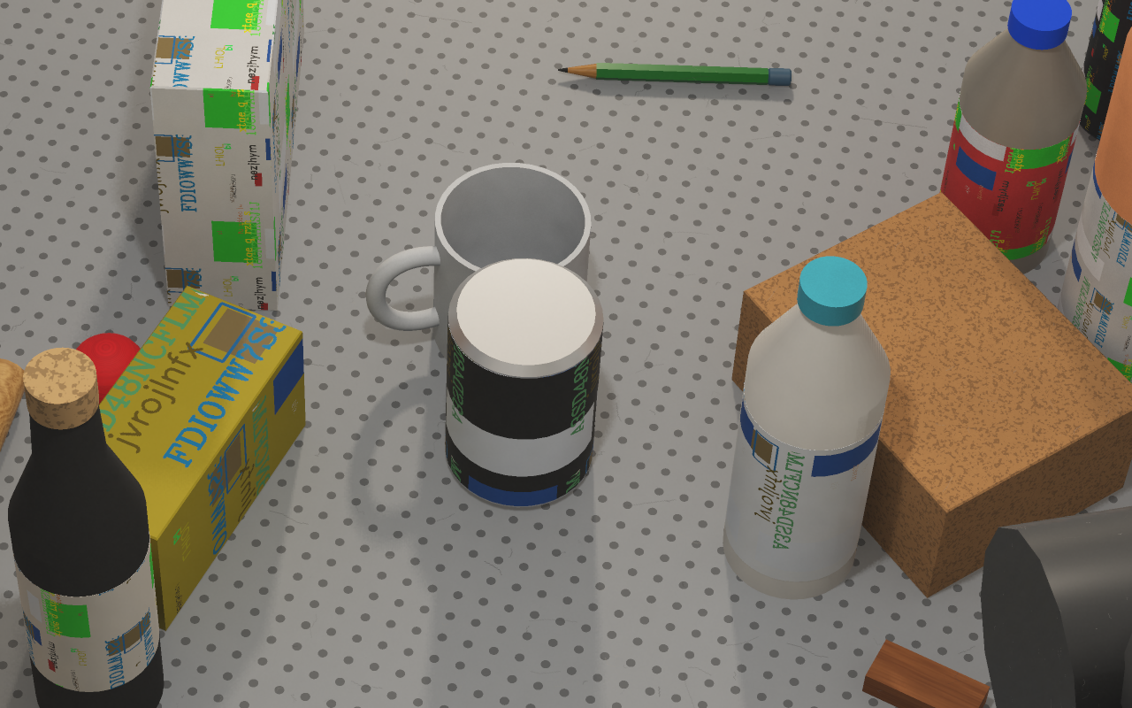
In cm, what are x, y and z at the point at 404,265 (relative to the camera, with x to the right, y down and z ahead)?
(-8.0, -4.4, 154.3)

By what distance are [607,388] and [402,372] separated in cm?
10.5

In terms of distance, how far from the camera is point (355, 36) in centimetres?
174.2

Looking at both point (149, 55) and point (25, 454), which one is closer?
point (25, 454)

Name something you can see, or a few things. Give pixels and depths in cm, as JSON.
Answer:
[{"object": "bottle", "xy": [806, 438], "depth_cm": 141.3}, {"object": "box", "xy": [967, 393], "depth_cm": 150.6}]

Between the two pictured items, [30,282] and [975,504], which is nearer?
[975,504]

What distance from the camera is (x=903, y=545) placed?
1.511 meters

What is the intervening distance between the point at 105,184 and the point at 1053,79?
1.655ft

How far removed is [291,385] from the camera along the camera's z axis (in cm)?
152.2

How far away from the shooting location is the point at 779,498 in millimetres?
1452

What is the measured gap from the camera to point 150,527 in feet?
4.688

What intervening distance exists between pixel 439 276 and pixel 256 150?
0.114m

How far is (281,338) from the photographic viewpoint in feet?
4.934

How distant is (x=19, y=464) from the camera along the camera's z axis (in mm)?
1542

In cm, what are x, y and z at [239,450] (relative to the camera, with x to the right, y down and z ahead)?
(-15.6, 4.6, 148.6)

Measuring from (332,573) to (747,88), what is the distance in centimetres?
39.9

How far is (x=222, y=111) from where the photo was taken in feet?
4.914

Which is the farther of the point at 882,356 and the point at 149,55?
the point at 149,55
